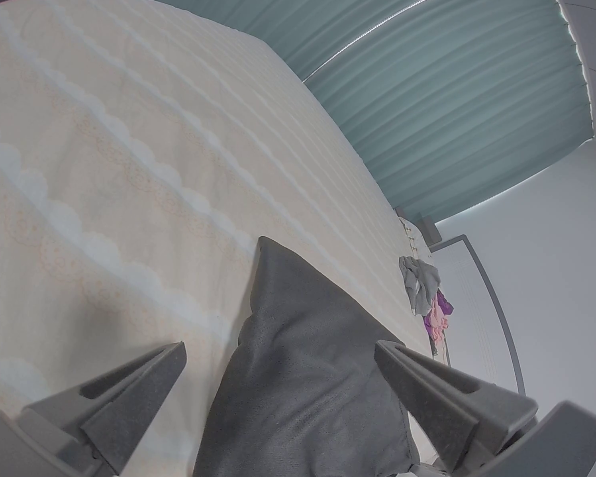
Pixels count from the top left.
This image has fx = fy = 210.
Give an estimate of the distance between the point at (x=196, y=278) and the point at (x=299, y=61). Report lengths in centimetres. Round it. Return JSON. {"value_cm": 160}
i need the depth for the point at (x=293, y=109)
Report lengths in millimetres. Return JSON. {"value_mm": 495}
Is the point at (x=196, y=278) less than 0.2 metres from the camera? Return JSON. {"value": true}
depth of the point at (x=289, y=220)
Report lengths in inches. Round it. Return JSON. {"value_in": 9}
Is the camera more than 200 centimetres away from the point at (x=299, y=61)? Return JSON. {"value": false}
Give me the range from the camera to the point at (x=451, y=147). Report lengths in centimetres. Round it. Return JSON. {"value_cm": 134}
